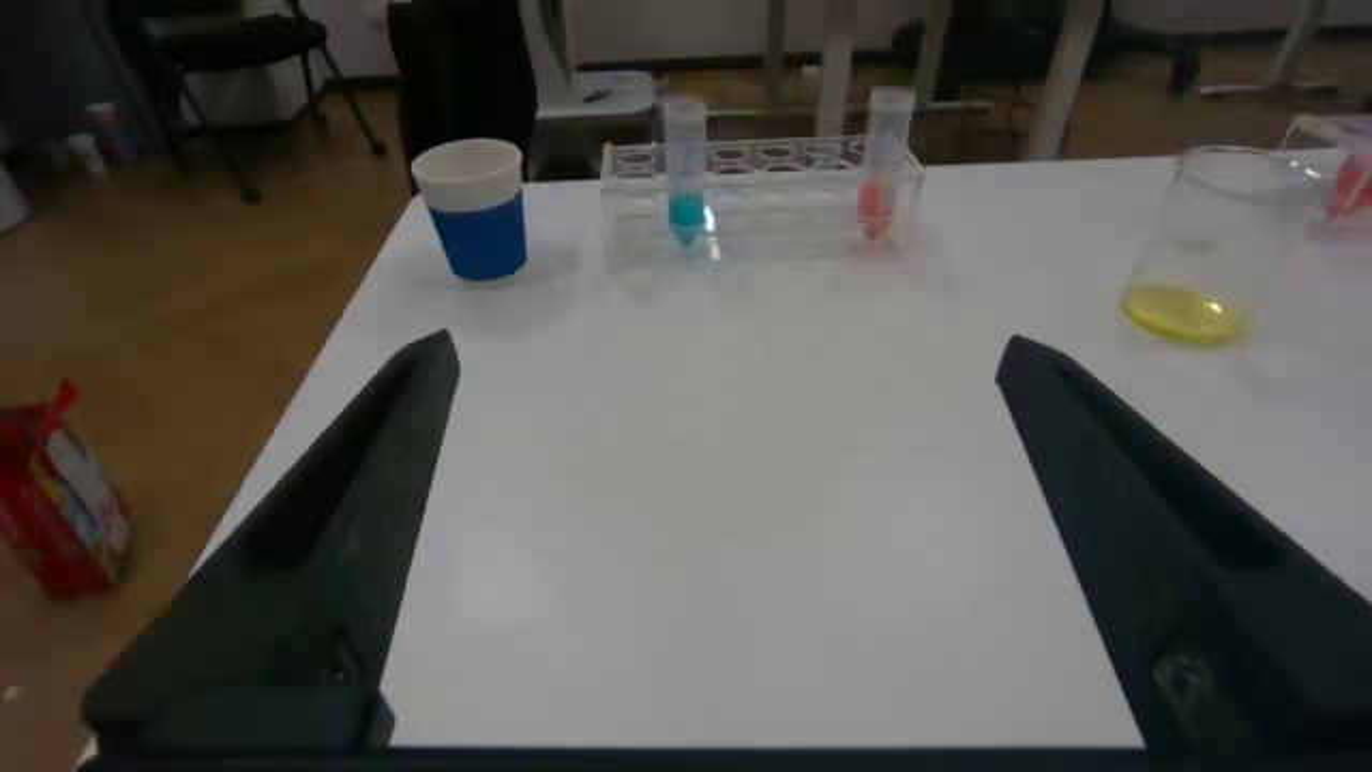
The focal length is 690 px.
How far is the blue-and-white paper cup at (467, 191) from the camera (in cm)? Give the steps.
True span: about 10.4 cm
Edges: (464, 140), (474, 279)
Span in the image = sqrt((474 - 464)^2 + (279 - 140)^2) = 139 px
Distance from the camera = focal length * true span / span in the image = 690 * 10.4 / 139 = 51.6 cm
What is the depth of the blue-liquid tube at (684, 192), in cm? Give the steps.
True span: about 10.7 cm
Edges: (684, 97), (684, 245)
Span in the image = 245 - 97 = 148 px
Distance from the camera = focal length * true span / span in the image = 690 * 10.7 / 148 = 49.9 cm
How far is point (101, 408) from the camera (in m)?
1.53
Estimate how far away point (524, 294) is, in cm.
52.5
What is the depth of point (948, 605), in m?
0.32
